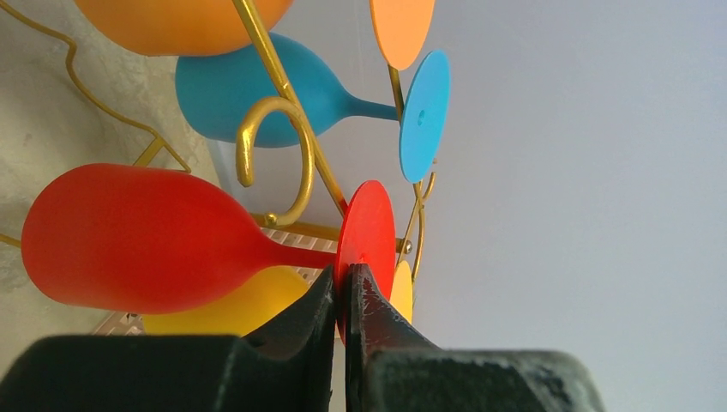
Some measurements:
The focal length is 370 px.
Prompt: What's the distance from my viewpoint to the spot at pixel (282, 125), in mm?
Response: I'd say 232 mm.

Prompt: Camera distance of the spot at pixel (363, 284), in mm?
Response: 117 mm from the camera.

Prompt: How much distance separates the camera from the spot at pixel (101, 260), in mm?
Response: I'd say 164 mm.

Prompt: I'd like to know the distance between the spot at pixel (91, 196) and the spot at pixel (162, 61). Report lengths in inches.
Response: 13.0 in or so.

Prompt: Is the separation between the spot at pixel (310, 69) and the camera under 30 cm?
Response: yes

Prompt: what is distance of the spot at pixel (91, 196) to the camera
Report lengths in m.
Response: 0.170 m from the camera.

